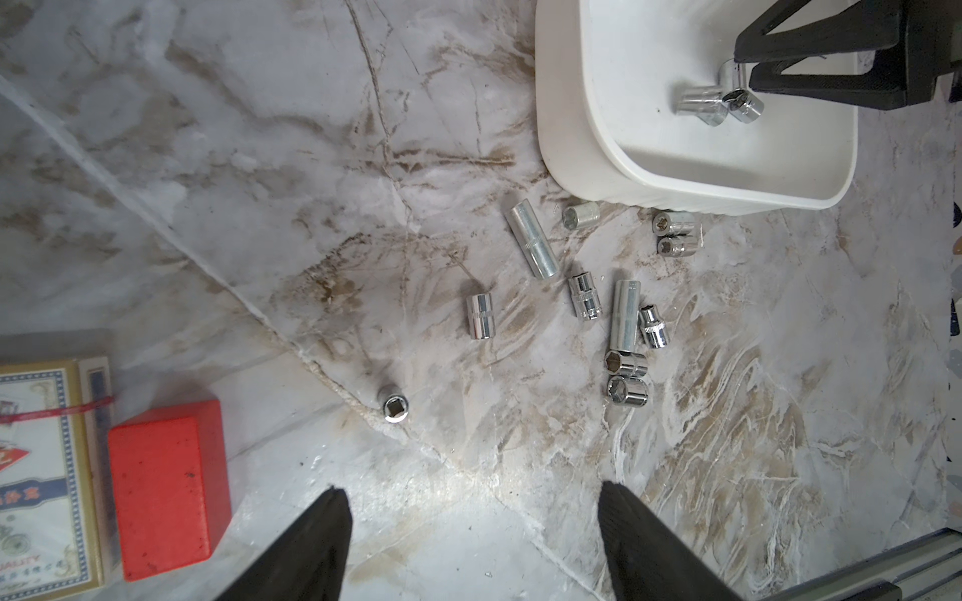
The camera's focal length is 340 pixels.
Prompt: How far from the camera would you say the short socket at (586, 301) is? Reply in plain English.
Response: 22.4 centimetres or so.

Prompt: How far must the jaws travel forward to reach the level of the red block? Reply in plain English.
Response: About 3.4 centimetres, forward only.

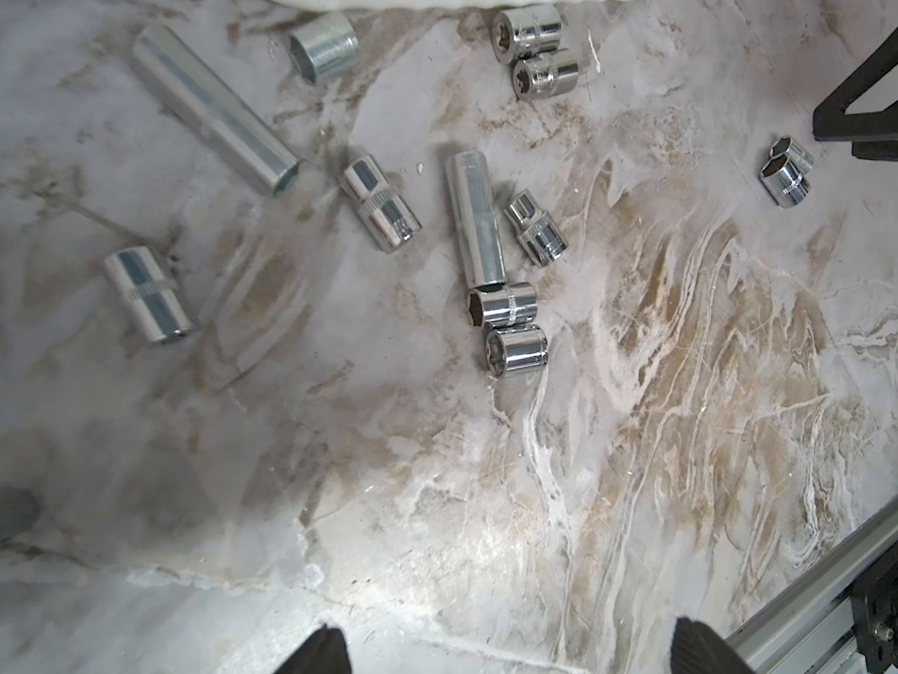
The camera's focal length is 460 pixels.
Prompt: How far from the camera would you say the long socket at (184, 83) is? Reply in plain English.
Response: 13.4 centimetres or so.

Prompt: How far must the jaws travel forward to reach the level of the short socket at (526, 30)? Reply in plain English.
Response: About 16.4 centimetres, forward only.

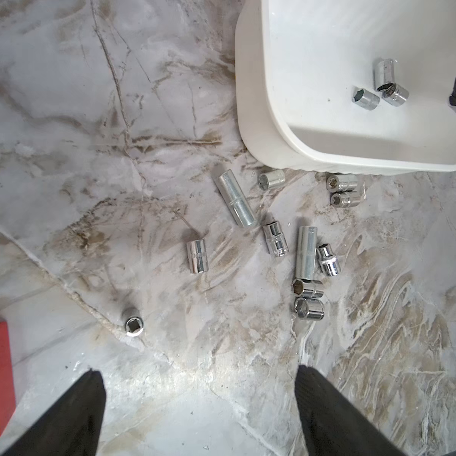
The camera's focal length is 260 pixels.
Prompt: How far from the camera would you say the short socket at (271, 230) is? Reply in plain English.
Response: 23.1 centimetres or so.

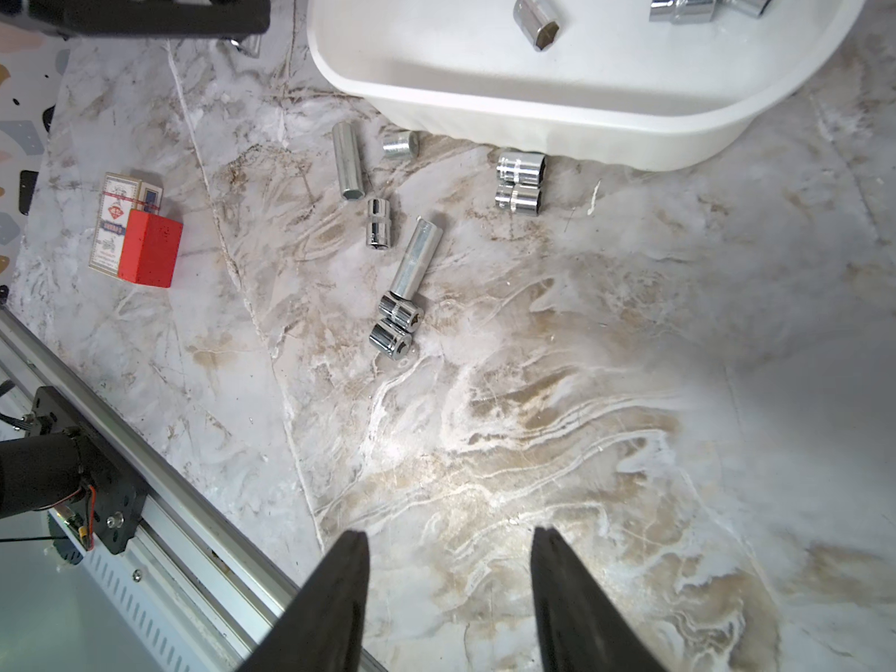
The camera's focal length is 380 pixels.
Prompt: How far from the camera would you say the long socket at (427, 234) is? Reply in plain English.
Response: 23.8 centimetres or so.

